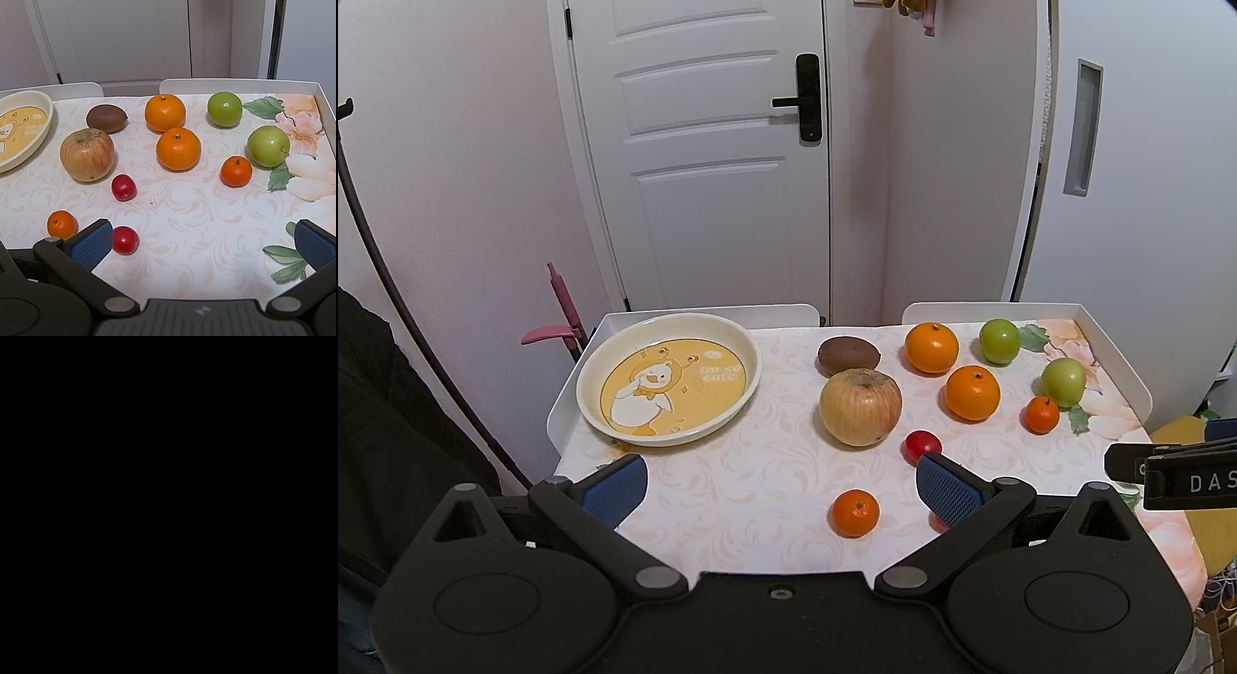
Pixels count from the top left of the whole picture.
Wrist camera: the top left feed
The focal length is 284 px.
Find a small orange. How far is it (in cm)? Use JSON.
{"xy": [235, 172], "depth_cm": 34.0}
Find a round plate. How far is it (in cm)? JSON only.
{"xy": [4, 132], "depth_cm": 42.5}
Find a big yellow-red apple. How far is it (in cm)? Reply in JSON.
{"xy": [87, 155], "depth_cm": 32.0}
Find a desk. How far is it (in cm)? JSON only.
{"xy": [198, 209], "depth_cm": 33.3}
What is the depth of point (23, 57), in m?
1.134
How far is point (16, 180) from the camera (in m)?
0.362
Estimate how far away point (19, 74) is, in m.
1.131
